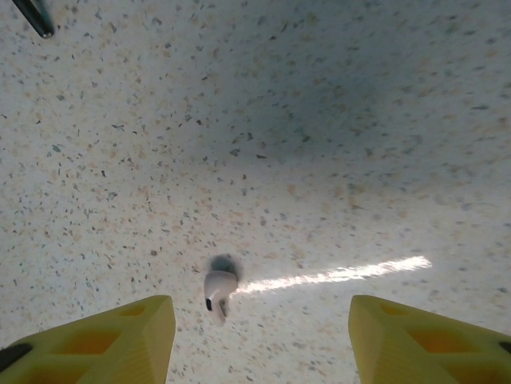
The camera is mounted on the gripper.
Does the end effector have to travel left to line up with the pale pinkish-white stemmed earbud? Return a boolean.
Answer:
True
